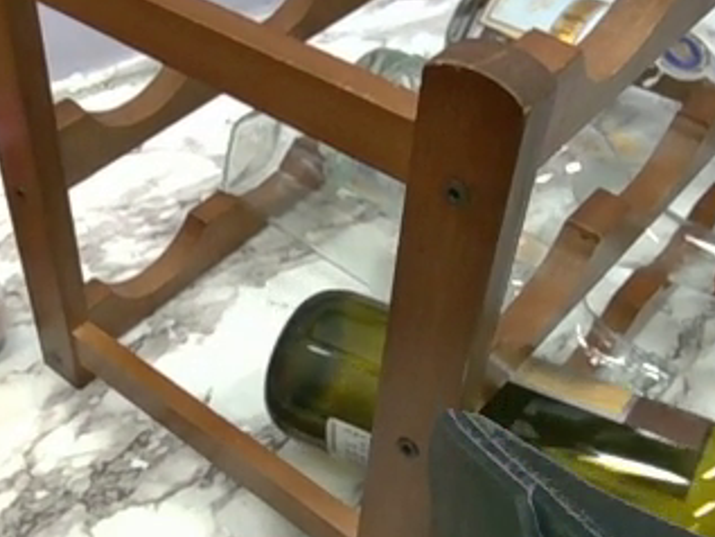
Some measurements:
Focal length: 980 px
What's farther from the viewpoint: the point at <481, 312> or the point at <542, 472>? point at <481, 312>
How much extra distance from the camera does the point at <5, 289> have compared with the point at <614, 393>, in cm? 15.4
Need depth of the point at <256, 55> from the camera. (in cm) 28.0
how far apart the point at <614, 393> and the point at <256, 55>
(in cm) 19.8
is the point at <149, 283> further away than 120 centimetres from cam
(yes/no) no
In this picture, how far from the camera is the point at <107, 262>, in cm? 56.6
